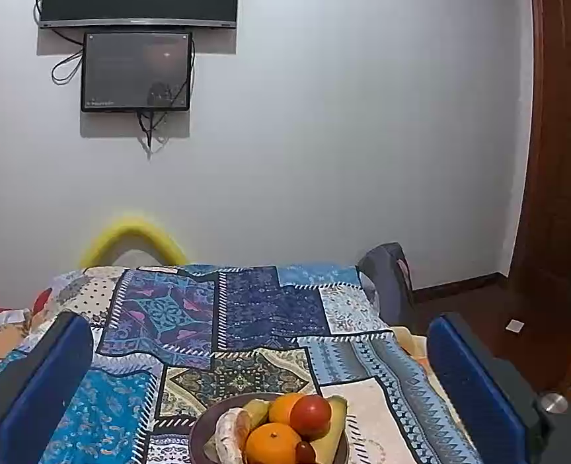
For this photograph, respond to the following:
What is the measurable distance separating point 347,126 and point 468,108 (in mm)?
742

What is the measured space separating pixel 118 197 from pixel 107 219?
9.7cm

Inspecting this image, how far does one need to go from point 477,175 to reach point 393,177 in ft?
1.94

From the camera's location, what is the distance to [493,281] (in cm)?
233.9

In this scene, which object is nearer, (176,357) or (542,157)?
(176,357)

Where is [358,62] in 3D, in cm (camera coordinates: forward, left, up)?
(161.9, -32.1, 71.9)

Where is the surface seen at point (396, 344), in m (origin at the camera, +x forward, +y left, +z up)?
(0.730, -0.211, -0.214)

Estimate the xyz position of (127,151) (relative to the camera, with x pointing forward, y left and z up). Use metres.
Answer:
(1.408, 0.586, 0.295)

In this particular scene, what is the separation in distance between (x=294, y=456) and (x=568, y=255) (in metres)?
2.12

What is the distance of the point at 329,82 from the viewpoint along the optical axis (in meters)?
1.60

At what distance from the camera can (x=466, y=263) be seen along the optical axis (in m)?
2.21

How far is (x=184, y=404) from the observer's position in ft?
1.73

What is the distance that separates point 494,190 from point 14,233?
2.40m

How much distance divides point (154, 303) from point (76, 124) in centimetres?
93.3

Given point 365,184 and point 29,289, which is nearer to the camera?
point 29,289

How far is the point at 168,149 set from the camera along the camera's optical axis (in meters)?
1.46

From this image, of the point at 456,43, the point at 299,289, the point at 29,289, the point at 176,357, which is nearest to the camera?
the point at 176,357

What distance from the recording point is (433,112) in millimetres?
1822

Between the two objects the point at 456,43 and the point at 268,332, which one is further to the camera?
the point at 456,43

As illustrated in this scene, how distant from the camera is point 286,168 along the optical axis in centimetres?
164.4

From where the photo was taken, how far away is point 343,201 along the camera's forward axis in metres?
1.78

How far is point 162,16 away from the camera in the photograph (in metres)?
1.24

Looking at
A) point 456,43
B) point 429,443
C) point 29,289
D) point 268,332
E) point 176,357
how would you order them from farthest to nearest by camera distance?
point 456,43
point 29,289
point 268,332
point 176,357
point 429,443
